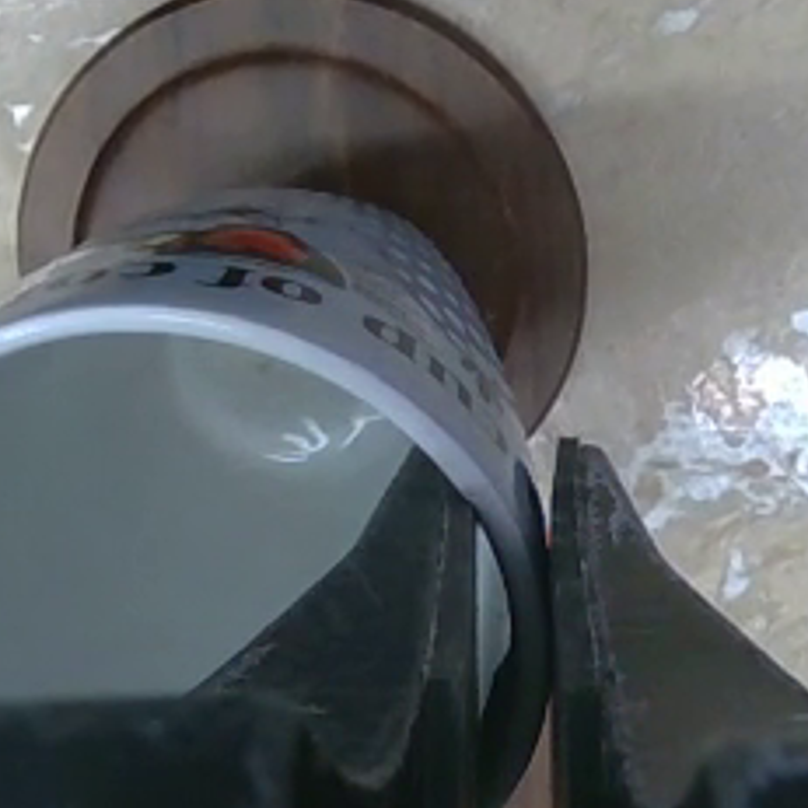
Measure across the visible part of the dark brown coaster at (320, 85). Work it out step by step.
Physical span ≈ 8.3 cm
Edges: (67, 89), (585, 248)
Apparent span = √((585 − 67)² + (248 − 89)²) = 542 px
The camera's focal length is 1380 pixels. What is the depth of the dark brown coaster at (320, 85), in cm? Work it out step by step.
Distance = focal length × physical span / apparent span = 1380 × 8.3 / 542 = 21.1 cm
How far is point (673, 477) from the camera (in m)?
0.229
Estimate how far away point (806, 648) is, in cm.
23.7
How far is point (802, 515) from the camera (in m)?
0.230
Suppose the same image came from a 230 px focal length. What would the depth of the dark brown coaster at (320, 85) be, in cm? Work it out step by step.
Distance = focal length × physical span / apparent span = 230 × 8.3 / 542 = 3.5 cm
